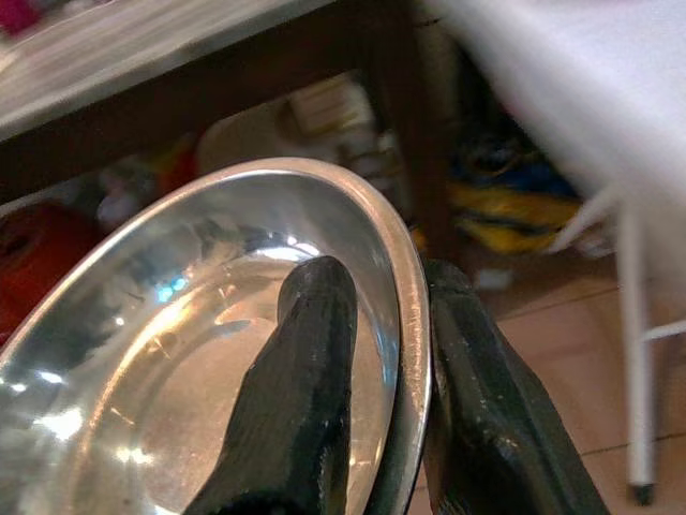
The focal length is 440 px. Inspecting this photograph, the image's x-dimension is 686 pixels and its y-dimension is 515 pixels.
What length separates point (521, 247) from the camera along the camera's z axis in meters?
0.84

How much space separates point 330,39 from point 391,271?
39.7cm

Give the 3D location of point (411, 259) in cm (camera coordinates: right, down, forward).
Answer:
(1.4, 0.1, 8.9)

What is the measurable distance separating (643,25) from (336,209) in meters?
0.15

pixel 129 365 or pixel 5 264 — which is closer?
pixel 129 365

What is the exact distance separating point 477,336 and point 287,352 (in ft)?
0.10

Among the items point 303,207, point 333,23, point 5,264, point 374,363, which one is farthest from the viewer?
point 5,264

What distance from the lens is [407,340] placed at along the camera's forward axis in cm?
7.4

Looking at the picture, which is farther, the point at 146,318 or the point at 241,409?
the point at 146,318

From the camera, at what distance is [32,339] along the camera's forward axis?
161mm

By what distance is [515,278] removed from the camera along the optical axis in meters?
0.92

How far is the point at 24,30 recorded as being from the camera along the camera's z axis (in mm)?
873

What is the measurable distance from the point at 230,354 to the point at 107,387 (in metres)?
0.05

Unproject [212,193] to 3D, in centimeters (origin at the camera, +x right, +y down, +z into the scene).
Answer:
(-4.7, -2.2, 15.6)

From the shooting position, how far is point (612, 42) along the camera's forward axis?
173 mm

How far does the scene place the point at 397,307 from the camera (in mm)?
82

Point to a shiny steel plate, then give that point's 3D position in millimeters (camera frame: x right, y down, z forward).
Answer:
(161,355), at (-70, 39, 167)

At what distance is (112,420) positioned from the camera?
15.8cm
